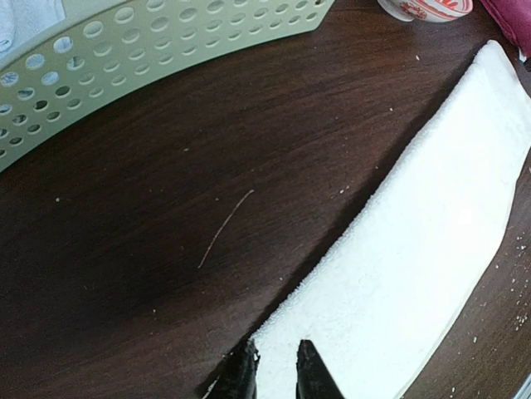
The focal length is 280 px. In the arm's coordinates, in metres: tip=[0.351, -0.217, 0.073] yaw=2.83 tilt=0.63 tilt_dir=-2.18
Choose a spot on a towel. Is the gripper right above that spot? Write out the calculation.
Towel: at (378, 303)
Going straight down, the gripper lands at: (252, 316)
Gap right in the picture ≈ 0.083 m
Gap up in the picture ≈ 0.003 m
Picture right, in the arm's axes = (cos(yaw), sin(yaw)) = (cos(2.83), sin(2.83)) = (-0.952, 0.307)
Picture up, in the arm's axes = (-sin(yaw), cos(yaw)) = (-0.307, -0.952)
Move = gap right × picture right + gap up × picture up = 0.083 × (-0.952, 0.307) + 0.003 × (-0.307, -0.952) = (-0.080, 0.023) m
Goal = tip + move = (0.351, -0.217) + (-0.080, 0.023) = (0.271, -0.194) m
Distance to move = √((-0.080)² + 0.023²) = 0.083 m
Lined up (within 0.02 m)? 0.083 ≥ 0.02, so no
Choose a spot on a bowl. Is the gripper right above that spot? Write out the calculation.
Bowl: at (404, 10)
Going straight down, the gripper lands at: (252, 316)
Gap right in the picture ≈ 0.123 m
Gap up in the picture ≈ 0.239 m
Picture right, in the arm's axes = (cos(yaw), sin(yaw)) = (cos(2.83), sin(2.83)) = (-0.952, 0.307)
Picture up, in the arm's axes = (-sin(yaw), cos(yaw)) = (-0.307, -0.952)
Move = gap right × picture right + gap up × picture up = 0.123 × (-0.952, 0.307) + 0.239 × (-0.307, -0.952) = (-0.190, -0.190) m
Goal = tip + move = (0.351, -0.217) + (-0.190, -0.190) = (0.161, -0.407) m
Distance to move = √((-0.190)² + (-0.190)²) = 0.269 m
Lined up (within 0.02 m)? 0.269 ≥ 0.02, so no
